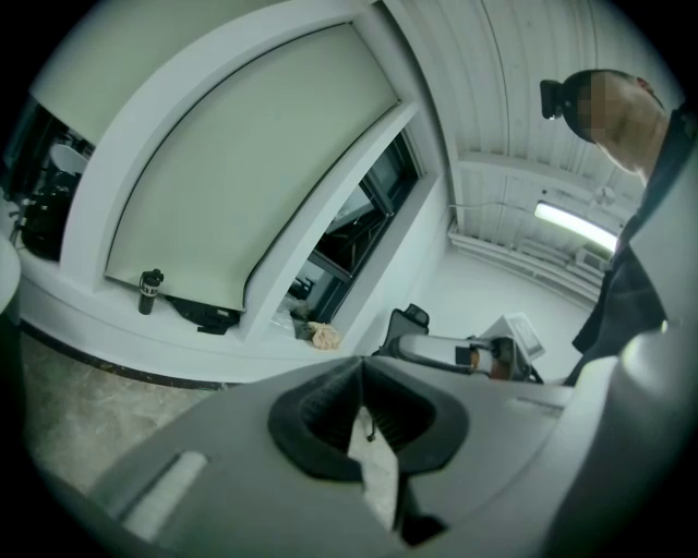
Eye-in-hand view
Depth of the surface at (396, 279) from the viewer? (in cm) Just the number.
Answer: 156.0
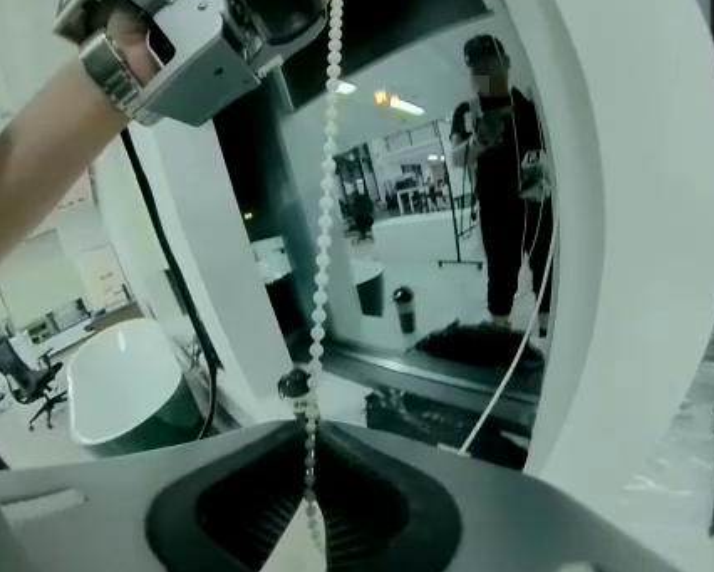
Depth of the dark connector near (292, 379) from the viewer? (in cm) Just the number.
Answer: 54.1
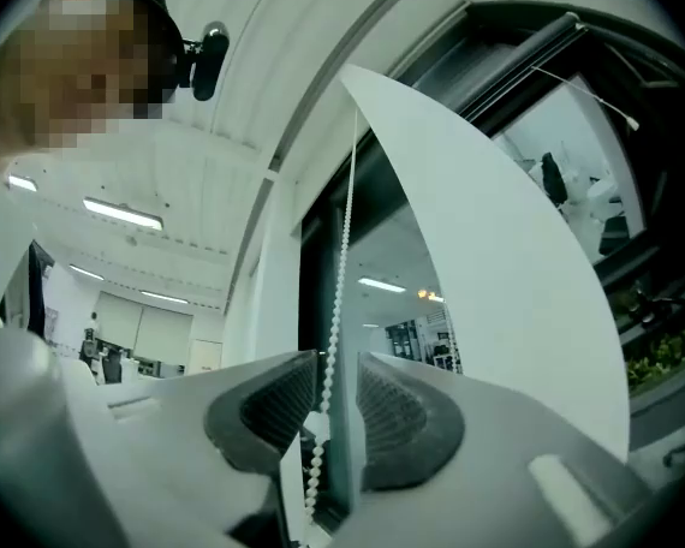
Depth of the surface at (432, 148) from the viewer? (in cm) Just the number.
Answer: 12.3
